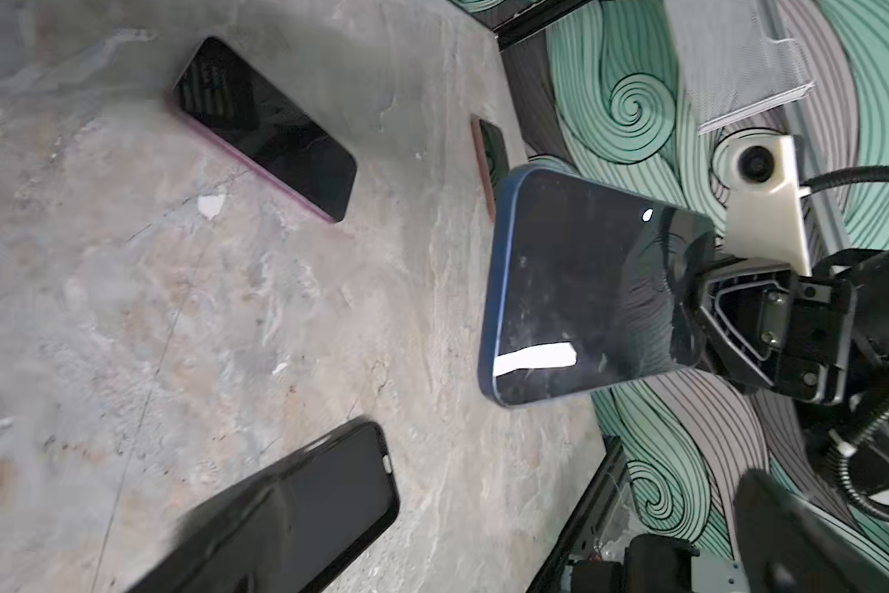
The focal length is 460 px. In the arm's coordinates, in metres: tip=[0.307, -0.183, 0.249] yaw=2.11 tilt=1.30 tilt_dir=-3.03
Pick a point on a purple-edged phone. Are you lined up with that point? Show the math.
Purple-edged phone: pixel (266, 129)
Spot straight below the gripper: (50, 540)
Offset right in the picture ≈ 0.020 m
Offset up in the picture ≈ 0.249 m
Picture right, in the arm's axes = (cos(yaw), sin(yaw)) = (cos(2.11), sin(2.11)) = (-0.513, 0.858)
Picture up, in the arm's axes = (-sin(yaw), cos(yaw)) = (-0.858, -0.513)
Move = offset right * picture right + offset up * picture up = 0.020 * (-0.513, 0.858) + 0.249 * (-0.858, -0.513) = (-0.224, -0.111) m
Target = tip + move = (0.307, -0.183) + (-0.224, -0.111) = (0.083, -0.294) m
Length of the move = sqrt((-0.224)^2 + (-0.111)^2) = 0.250 m
Lined up (within 0.02 m)? 0.250 >= 0.02, so no
